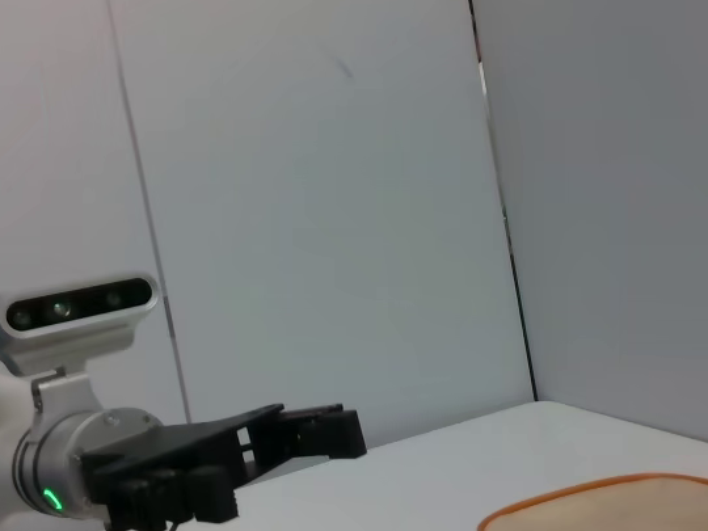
Prompt: How far does the camera sit from the point at (610,68), in cm?
Response: 73.4 cm

Prompt: Tell me: the point at (574,19) or the point at (363,177), which is nearer the camera?
Response: the point at (574,19)

Prompt: Find the depth of the point at (573,105). Answer in cm.
Response: 79.1 cm

Prompt: Depth of the point at (480,147) from the viewer, in cm?
Response: 93.6 cm

